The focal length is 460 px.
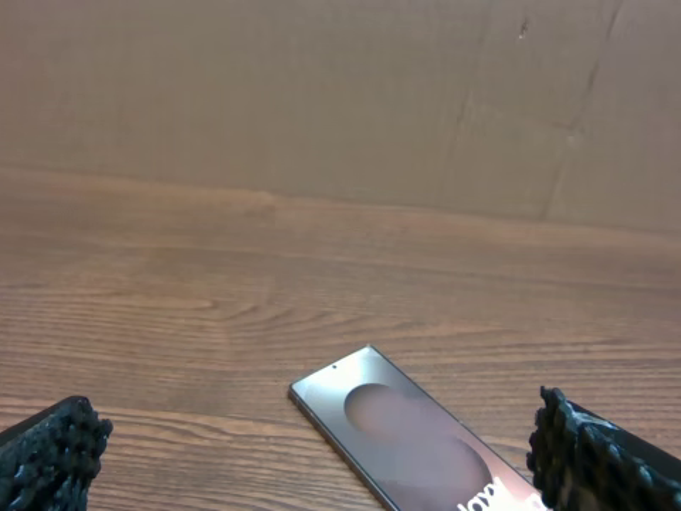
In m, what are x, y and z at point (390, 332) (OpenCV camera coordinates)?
(0.042, 0.066, 0.393)

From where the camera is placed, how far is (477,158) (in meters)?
0.605

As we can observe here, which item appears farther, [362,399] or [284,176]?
[284,176]

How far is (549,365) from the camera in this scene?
1.250ft

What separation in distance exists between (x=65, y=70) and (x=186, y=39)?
158mm

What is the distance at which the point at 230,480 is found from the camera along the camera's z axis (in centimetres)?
26.0

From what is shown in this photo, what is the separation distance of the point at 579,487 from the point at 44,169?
707mm

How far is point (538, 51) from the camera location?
1.780ft

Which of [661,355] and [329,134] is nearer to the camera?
[661,355]

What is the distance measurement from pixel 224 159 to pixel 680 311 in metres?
0.544

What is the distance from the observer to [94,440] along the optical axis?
0.093 meters

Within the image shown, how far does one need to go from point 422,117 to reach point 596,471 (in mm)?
546

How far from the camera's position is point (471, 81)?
0.558m

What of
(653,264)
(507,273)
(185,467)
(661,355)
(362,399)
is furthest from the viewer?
(653,264)

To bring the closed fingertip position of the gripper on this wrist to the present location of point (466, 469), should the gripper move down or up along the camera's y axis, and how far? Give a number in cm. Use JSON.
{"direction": "down", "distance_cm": 9.3}

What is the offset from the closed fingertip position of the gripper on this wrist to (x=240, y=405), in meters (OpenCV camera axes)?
(-0.063, 0.067, 0.212)

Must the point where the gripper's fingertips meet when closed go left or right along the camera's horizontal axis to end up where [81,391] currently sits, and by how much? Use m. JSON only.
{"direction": "left", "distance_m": 0.168}

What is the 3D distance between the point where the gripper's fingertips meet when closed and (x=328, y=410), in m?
0.219

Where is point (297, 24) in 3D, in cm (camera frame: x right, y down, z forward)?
(-5.0, -26.4, 52.5)

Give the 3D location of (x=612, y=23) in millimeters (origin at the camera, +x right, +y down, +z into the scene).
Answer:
(307, -262, 529)

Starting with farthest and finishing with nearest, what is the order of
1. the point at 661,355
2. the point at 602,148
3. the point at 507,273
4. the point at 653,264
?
the point at 602,148 > the point at 653,264 > the point at 507,273 > the point at 661,355

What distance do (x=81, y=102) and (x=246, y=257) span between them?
0.316 meters

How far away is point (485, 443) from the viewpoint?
0.305 meters

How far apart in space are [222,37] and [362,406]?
44.6cm

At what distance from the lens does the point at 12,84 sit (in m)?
0.555

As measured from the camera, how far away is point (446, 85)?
0.560 metres

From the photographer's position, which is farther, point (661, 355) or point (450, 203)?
point (450, 203)
